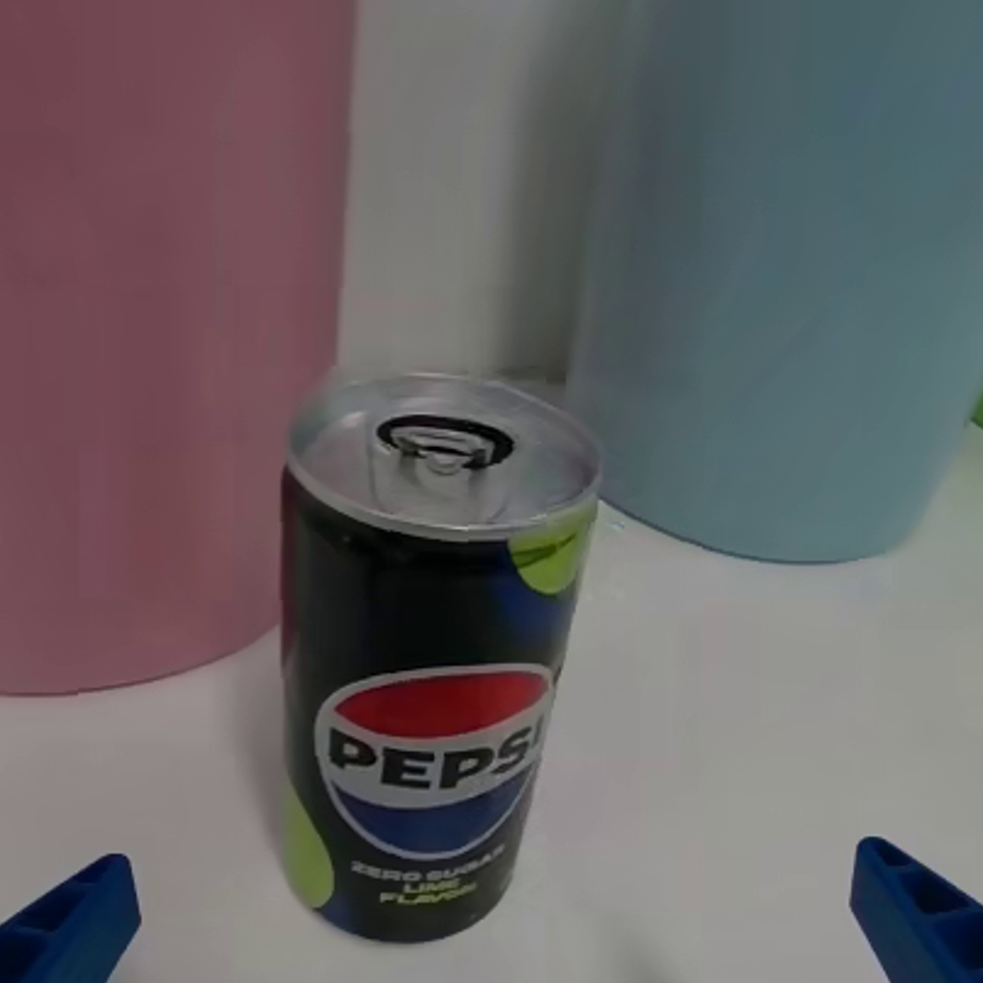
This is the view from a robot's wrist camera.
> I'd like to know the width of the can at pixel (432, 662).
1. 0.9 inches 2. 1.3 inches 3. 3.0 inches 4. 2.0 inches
4
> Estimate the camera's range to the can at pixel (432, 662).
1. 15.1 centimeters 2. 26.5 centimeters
1
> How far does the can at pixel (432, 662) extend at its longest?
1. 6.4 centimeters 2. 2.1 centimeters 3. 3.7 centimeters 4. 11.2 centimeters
4
